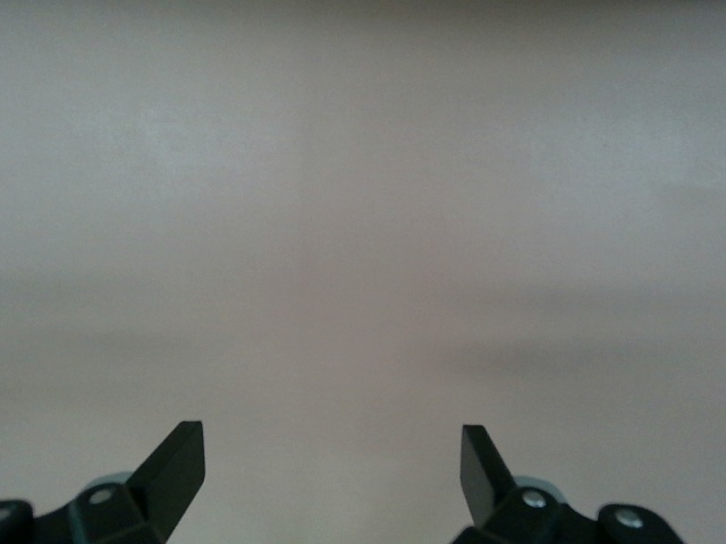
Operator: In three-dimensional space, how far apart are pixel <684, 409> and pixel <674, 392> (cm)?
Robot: Roughly 3 cm.
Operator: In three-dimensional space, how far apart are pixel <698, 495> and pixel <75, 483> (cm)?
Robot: Roughly 89 cm.
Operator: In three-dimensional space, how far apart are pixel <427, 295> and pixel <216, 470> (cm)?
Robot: Roughly 39 cm.
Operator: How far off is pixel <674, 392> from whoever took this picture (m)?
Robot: I'd estimate 0.60 m.
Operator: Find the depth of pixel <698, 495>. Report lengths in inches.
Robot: Roughly 24 in.
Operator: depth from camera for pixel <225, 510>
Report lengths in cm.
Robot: Somewhere near 64 cm.
